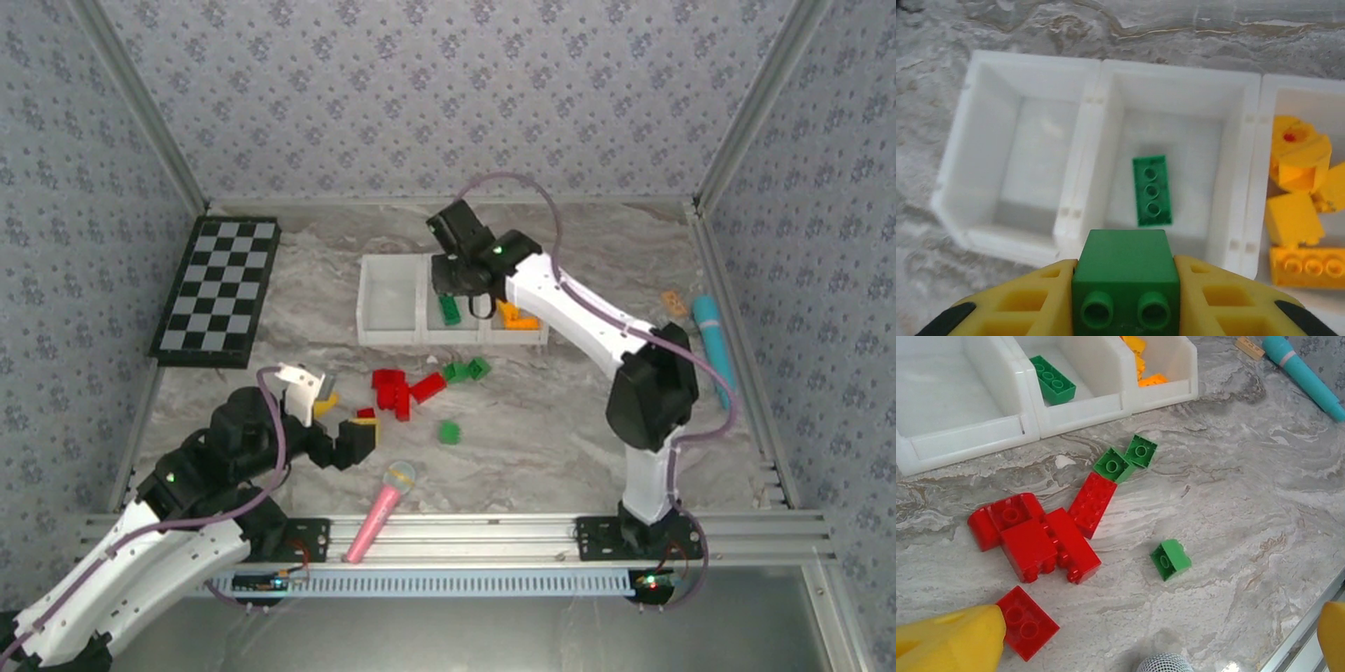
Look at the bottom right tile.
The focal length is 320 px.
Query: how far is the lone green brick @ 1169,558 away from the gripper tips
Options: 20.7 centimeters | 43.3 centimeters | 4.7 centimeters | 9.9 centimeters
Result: 20.7 centimeters
